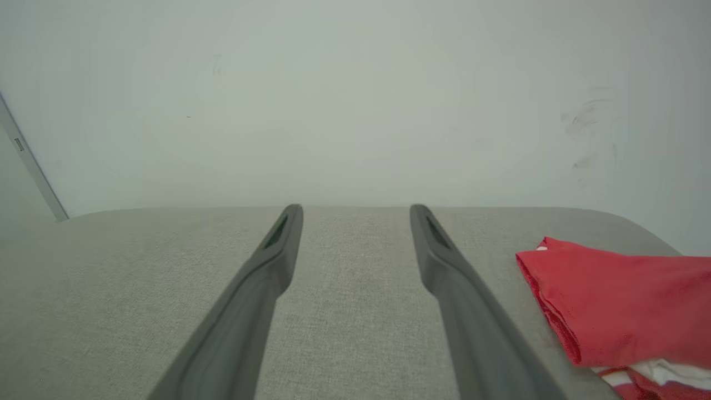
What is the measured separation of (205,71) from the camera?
0.60m

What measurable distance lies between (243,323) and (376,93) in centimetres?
55.0

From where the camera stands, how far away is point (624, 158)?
1.698 feet

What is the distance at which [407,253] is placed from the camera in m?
0.34

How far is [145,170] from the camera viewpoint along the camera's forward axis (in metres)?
0.74

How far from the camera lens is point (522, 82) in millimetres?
499

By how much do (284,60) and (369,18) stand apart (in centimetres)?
18.8

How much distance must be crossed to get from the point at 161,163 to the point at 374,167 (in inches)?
22.66

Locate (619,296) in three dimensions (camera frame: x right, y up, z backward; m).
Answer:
(0.230, -0.087, -0.224)

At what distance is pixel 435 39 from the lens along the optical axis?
0.50m

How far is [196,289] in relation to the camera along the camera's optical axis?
1.020 feet

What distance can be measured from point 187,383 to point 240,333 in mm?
14

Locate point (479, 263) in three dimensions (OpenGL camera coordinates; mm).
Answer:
(146, -78, -314)

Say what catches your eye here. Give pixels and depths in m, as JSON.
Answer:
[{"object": "garment", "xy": [622, 300], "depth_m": 0.218}]

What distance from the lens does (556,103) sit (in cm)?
50.2

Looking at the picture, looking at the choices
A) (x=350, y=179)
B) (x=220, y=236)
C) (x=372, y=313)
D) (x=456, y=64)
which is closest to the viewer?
(x=372, y=313)

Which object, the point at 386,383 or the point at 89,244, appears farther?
the point at 89,244

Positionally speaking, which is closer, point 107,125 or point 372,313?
point 372,313
